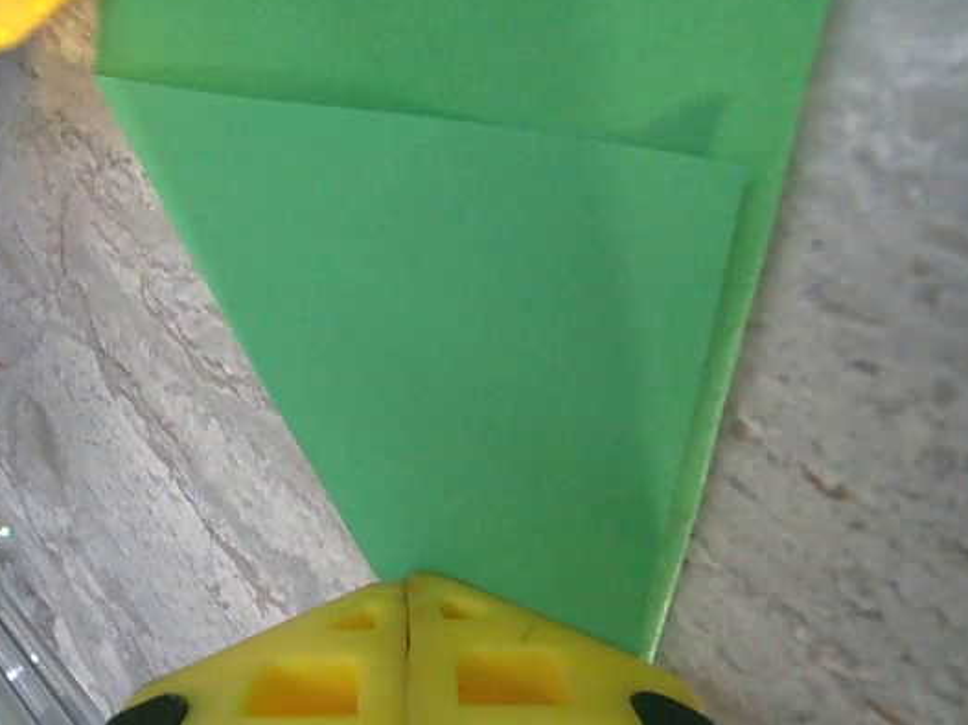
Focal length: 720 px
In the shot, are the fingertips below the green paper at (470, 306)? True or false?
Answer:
true
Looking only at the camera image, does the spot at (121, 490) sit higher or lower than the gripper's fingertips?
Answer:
higher
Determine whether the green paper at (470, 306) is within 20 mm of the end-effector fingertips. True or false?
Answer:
false
